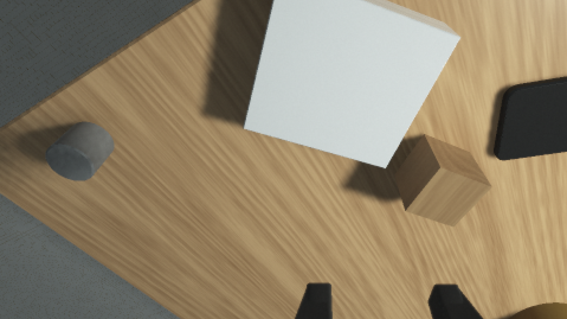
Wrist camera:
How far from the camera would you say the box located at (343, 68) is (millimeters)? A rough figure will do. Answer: ~223 millimeters.
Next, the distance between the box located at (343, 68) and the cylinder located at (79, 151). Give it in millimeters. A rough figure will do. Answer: ~207 millimeters.
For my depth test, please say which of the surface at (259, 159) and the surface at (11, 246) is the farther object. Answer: The surface at (11, 246).
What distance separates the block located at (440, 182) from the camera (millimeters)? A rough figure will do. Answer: ~254 millimeters.
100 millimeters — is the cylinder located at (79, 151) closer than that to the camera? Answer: No.
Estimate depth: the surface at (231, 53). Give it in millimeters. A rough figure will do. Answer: ~261 millimeters.
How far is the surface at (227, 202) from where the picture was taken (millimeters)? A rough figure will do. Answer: ~346 millimeters.
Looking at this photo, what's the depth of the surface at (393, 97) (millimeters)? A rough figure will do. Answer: ~232 millimeters.
